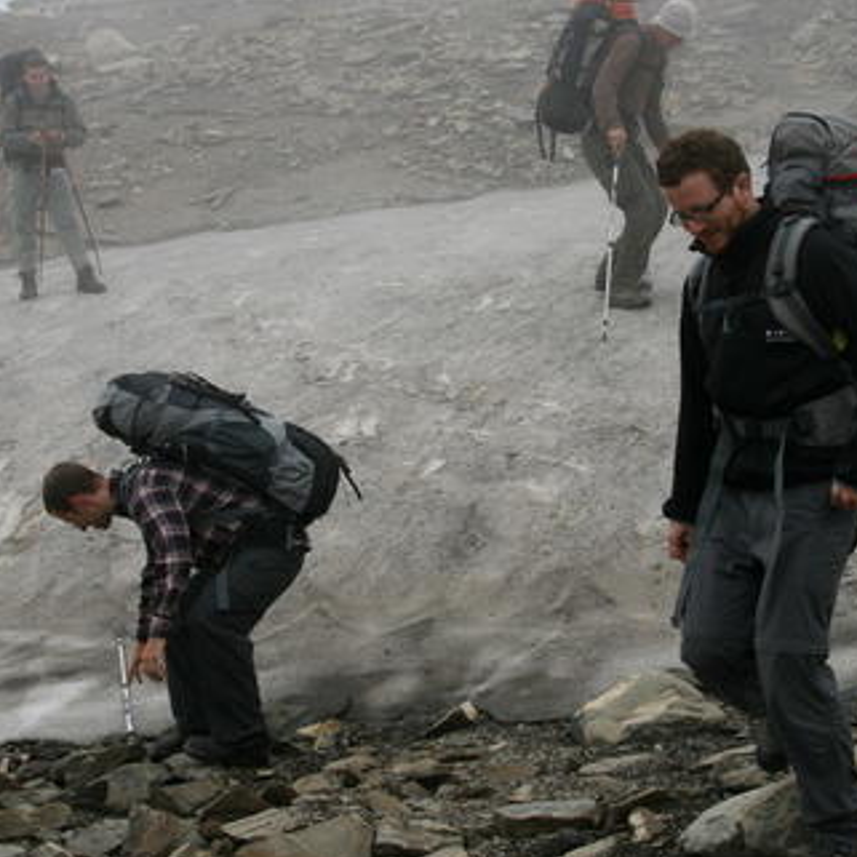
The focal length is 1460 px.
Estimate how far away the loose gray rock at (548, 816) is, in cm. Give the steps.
Edge pixels: (493, 817), (603, 811)
True size: about 39.7 cm
Size in the image = sqrt((603 - 493)^2 + (817 - 811)^2) = 110 px
Distance from the camera = focal length * true size / size in the image = 1460 * 39.7 / 110 = 526.9 cm
